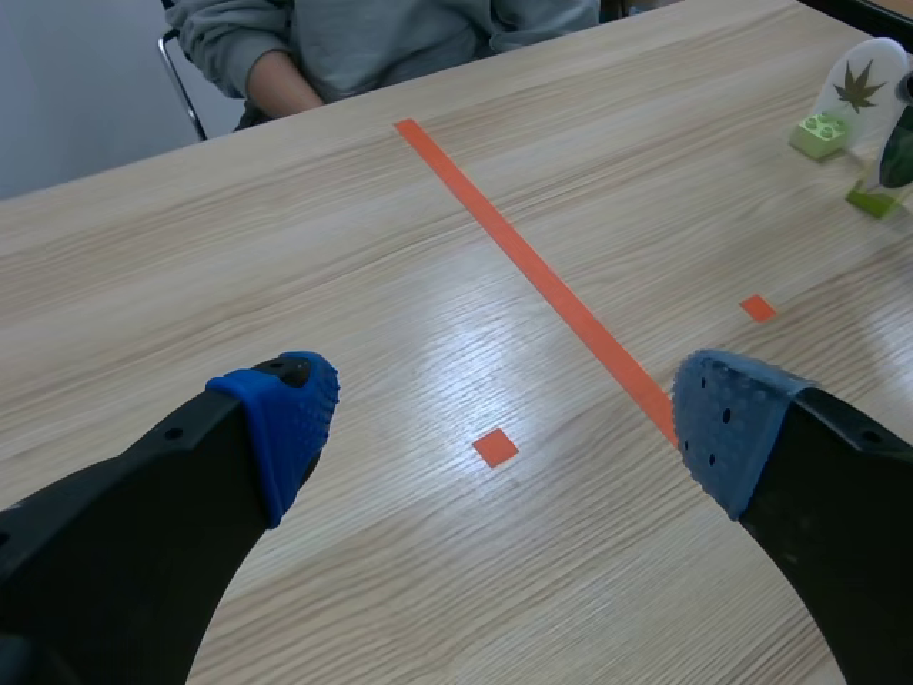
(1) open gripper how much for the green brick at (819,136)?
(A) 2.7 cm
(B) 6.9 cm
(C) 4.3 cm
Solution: C
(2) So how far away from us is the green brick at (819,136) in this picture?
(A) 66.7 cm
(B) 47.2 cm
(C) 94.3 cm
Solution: B
